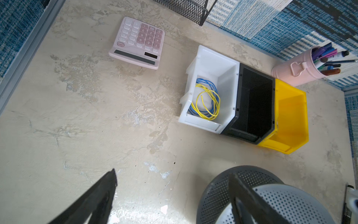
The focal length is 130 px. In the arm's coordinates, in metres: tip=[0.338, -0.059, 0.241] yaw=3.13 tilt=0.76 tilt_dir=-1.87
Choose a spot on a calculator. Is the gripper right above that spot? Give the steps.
Calculator: at (138, 41)
Where the gripper would land: (146, 155)
Gap right in the picture ≈ -0.034 m
Gap up in the picture ≈ 0.271 m
Picture right, in the arm's axes = (cos(yaw), sin(yaw)) = (cos(3.13), sin(3.13)) = (-1.000, 0.012)
Picture up, in the arm's axes = (-sin(yaw), cos(yaw)) = (-0.012, -1.000)
Move = gap right × picture right + gap up × picture up = -0.034 × (-1.000, 0.012) + 0.271 × (-0.012, -1.000) = (0.031, -0.271) m
Target = tip + move = (0.338, -0.059) + (0.031, -0.271) = (0.369, -0.330) m
Length of the move = √(0.031² + (-0.271)²) = 0.273 m
Lined up (within 0.02 m)? 0.273 ≥ 0.02, so no
